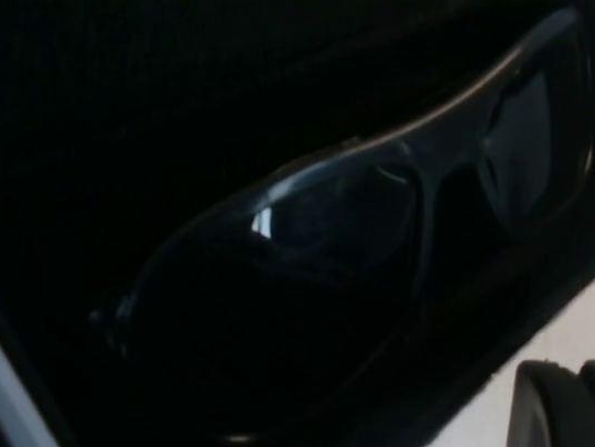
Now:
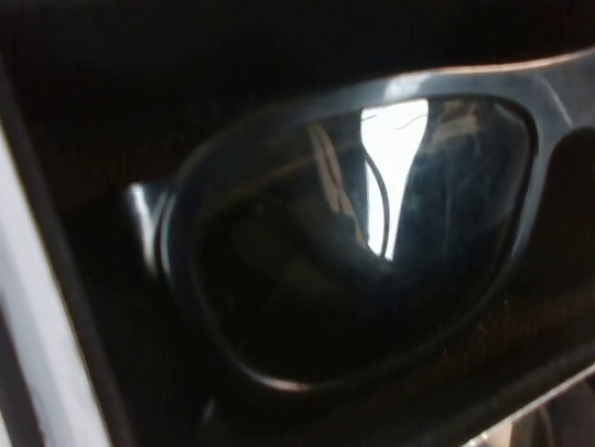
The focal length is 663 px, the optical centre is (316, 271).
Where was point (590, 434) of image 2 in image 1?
on the gripper
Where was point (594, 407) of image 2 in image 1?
on the gripper
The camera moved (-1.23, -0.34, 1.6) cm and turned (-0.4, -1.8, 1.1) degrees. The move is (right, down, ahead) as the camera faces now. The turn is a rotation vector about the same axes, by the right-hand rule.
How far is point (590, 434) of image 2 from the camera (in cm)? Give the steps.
In image 1: it moves with the camera, so can't triangulate
Estimated depth ~ 8.6 cm
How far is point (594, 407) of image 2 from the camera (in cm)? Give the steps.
In image 1: it moves with the camera, so can't triangulate
Estimated depth ~ 9.3 cm
